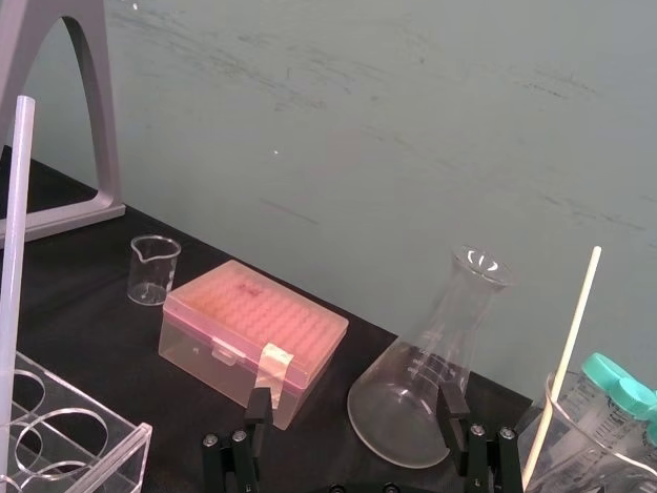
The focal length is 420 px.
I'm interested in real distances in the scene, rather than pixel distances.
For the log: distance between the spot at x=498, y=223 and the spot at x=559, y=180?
3.9 in
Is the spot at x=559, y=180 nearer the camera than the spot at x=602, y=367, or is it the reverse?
The spot at x=602, y=367
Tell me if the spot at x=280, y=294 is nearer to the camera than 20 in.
Yes
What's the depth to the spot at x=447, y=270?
26.1 in
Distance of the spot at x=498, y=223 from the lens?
24.2 in
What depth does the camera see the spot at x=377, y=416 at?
11.2 in
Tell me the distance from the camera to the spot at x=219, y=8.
25.9 in
